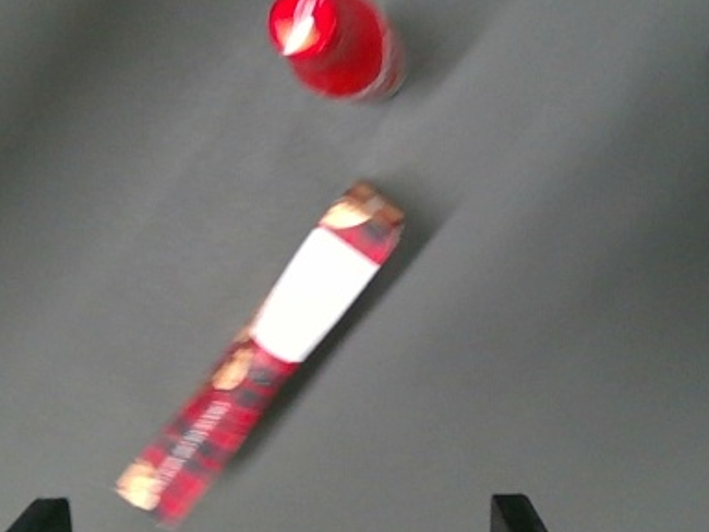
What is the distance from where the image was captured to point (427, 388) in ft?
1.559

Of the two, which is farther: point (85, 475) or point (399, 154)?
point (85, 475)

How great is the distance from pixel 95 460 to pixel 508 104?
0.386 metres

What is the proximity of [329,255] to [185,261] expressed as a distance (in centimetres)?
12.3

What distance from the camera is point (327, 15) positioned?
0.285 m

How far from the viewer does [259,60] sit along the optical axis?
45.7cm

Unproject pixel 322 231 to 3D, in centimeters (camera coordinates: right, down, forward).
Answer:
(-1.9, -2.0, 41.9)

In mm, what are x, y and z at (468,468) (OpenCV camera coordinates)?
(76, 135, 481)

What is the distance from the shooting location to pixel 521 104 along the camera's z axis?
436 millimetres

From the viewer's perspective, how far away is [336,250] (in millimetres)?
416

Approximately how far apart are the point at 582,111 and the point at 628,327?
0.136m

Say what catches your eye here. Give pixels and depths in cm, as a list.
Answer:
- red cookie box (268, 351): 43.7 cm

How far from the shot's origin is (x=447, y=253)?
0.459m

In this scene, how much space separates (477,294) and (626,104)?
0.472 ft

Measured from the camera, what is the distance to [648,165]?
43.0 cm

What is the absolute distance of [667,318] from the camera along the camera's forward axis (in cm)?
44.5

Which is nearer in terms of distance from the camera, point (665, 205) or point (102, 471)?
point (665, 205)
